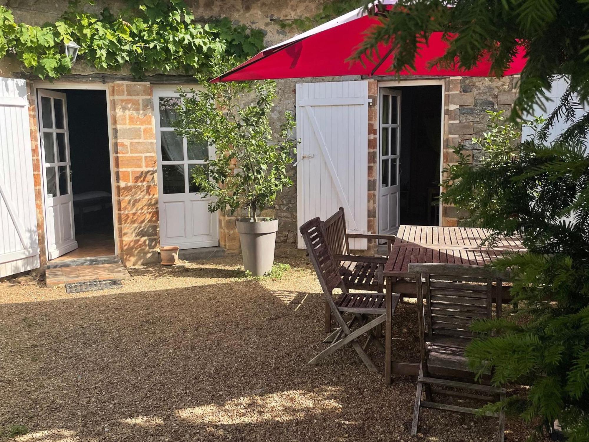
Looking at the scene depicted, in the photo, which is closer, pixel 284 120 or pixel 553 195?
pixel 553 195

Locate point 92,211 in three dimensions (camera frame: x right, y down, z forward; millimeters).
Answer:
(-3831, -181, 10406)

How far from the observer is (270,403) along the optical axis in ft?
10.4

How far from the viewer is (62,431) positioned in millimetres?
2920

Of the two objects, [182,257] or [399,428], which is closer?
[399,428]

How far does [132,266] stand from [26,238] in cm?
125

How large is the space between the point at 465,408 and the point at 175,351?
2.20 m

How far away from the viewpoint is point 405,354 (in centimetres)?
380

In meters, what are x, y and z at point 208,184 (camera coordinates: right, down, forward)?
(-1.00, -0.43, 6.36)

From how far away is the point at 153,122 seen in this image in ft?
22.1

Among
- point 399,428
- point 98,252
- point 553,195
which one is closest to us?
point 553,195

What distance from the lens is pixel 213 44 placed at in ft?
21.6

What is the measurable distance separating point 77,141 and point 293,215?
644 centimetres

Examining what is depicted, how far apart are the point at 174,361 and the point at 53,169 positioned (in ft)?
13.1

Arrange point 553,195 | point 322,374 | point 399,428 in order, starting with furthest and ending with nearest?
point 322,374 → point 399,428 → point 553,195

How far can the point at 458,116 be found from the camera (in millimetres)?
6434

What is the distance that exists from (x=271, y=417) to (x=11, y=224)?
4.37 metres

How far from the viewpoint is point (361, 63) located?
710 millimetres

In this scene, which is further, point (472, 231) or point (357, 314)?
point (472, 231)

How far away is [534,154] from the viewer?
0.96m

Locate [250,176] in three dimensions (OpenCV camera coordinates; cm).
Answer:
(-51, -50, 630)

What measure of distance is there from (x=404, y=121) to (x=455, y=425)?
23.8 feet

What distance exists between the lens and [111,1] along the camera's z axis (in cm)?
643
